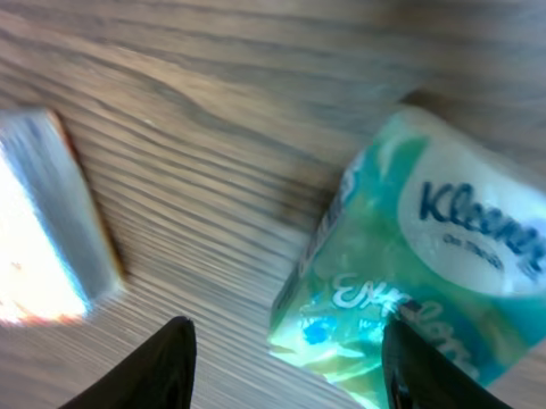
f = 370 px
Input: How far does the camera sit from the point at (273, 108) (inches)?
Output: about 4 in
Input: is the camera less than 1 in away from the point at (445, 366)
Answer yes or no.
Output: no
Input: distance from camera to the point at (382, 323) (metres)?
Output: about 0.09 m
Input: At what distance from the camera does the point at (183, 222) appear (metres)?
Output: about 0.14 m
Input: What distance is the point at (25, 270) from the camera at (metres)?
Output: about 0.13 m
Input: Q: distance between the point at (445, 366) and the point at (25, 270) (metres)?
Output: about 0.13 m
